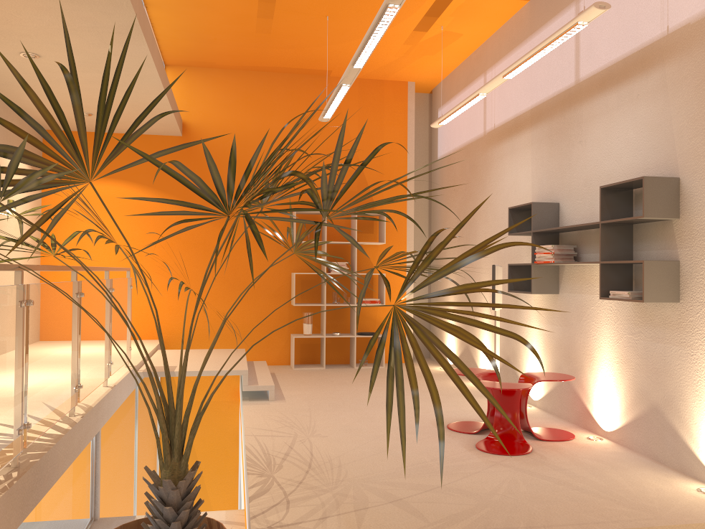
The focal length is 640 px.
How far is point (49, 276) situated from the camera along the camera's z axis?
25.7ft

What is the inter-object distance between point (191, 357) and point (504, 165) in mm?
3883

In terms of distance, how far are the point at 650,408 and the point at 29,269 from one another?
3.83m

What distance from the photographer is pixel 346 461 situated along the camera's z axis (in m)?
4.13

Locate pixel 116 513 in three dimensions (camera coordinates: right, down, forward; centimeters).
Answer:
(-192, 203, 520)

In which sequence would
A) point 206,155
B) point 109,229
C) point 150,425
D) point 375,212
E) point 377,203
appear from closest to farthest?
point 206,155 < point 377,203 < point 375,212 < point 150,425 < point 109,229

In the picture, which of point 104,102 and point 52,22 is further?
point 52,22

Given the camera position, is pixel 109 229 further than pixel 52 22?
Yes

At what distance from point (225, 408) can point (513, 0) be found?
5824 mm

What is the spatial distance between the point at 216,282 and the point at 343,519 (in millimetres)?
5419

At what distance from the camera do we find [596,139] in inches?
194

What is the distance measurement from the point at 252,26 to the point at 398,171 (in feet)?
9.27

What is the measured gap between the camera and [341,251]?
27.9 feet

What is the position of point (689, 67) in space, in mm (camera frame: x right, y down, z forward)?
(2089, -1223, 3927)

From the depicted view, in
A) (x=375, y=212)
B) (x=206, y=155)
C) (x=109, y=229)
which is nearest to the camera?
(x=206, y=155)

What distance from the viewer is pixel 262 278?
8321mm

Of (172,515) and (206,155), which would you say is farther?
(172,515)

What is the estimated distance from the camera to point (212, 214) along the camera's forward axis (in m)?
2.35

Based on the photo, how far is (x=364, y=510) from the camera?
10.8 ft

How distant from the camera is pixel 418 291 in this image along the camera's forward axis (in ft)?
30.3

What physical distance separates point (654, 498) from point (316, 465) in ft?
6.45

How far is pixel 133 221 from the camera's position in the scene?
8.03 metres

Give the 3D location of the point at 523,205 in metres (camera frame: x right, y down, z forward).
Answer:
(1.51, -0.52, 5.61)
